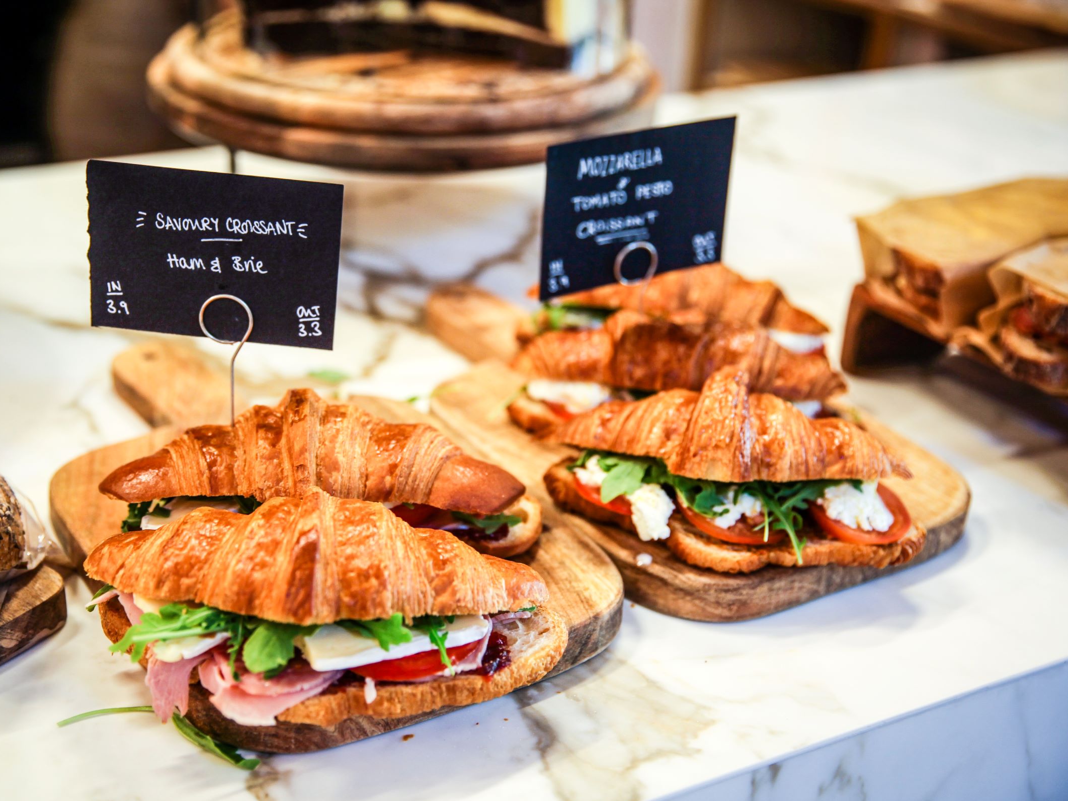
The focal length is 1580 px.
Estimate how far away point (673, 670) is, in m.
0.648
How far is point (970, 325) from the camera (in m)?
0.812
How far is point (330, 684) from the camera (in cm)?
58.2
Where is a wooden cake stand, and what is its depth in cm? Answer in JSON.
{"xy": [386, 103], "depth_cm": 87.5}
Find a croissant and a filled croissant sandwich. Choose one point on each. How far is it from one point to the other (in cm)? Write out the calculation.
Croissant: pixel (313, 563), depth ≈ 56.9 cm
Filled croissant sandwich: pixel (316, 617), depth ≈ 56.0 cm
Offset in the image plane ≈ 1.9 cm
Depth offset = 56.9 - 56.0 = 0.9 cm
Total distance = √(offset in the image plane² + depth offset²) = √(1.9² + 0.9²) = 2.1 cm
